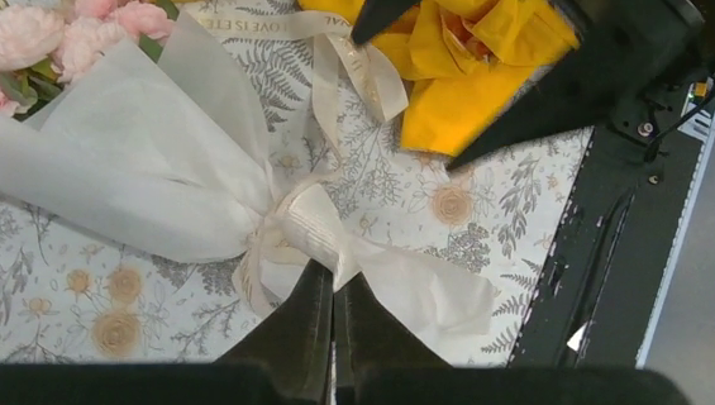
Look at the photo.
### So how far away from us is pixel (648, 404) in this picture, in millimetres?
Approximately 33 mm

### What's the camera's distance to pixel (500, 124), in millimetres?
Approximately 238 mm

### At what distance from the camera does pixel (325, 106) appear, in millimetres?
Approximately 529 mm

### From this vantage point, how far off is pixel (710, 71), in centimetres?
Approximately 50.5 cm

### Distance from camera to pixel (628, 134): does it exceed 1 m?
No

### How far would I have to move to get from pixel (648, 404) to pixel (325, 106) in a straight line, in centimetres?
Approximately 50.9 cm

